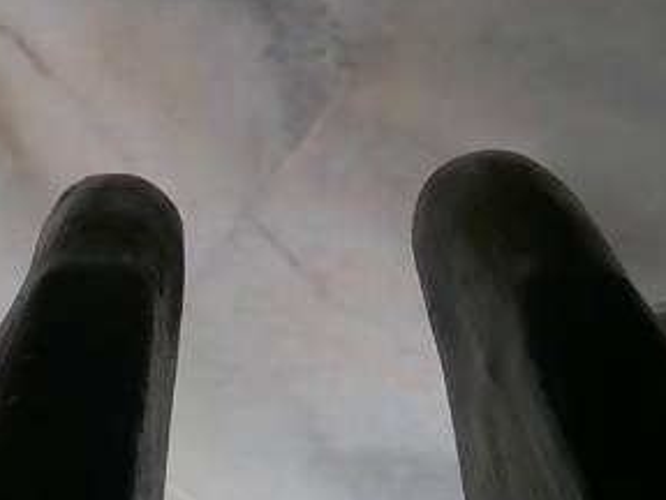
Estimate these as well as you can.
The scene depth at the spot at pixel (630, 103) is 24.4 inches.
The straight-line distance between the spot at pixel (158, 52) and the spot at pixel (338, 121) is 5.2 inches.
A straight line from the spot at pixel (54, 170) to the spot at pixel (121, 84) would be 3.1 inches long.
The spot at pixel (338, 121) sits 25.1 inches from the camera.
The distance from the camera to the spot at pixel (299, 184) is 25.4 inches.
The spot at pixel (158, 52) lies at roughly 25.2 inches from the camera.
In the real scene, the spot at pixel (630, 103) and the spot at pixel (299, 184) are separated by 8.6 inches, point to point.
